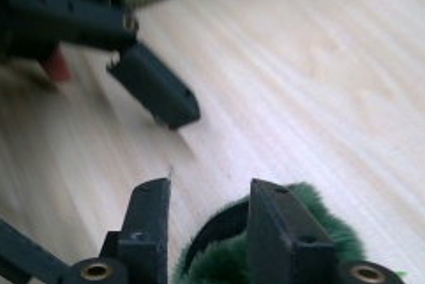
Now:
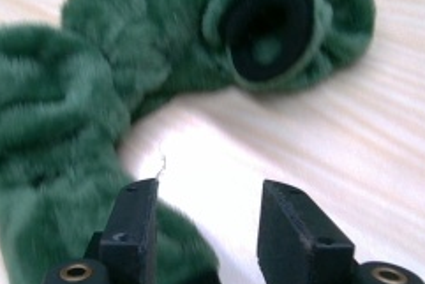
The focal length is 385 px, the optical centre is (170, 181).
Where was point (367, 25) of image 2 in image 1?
out of view
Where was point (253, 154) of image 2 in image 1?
out of view
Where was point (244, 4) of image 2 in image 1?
out of view
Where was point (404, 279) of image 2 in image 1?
on the gripper
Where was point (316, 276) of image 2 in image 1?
on the gripper
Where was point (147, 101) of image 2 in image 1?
out of view
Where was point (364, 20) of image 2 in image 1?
out of view
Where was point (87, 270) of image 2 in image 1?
on the gripper
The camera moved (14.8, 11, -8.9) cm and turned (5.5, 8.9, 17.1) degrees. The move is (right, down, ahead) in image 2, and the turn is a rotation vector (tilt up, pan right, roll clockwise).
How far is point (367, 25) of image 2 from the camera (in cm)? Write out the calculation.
Match in image 1: out of view, so can't triangulate
Depth by eye ≈ 19.0 cm
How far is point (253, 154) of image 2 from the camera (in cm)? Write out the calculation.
Match in image 1: out of view, so can't triangulate
Depth by eye ≈ 17.7 cm
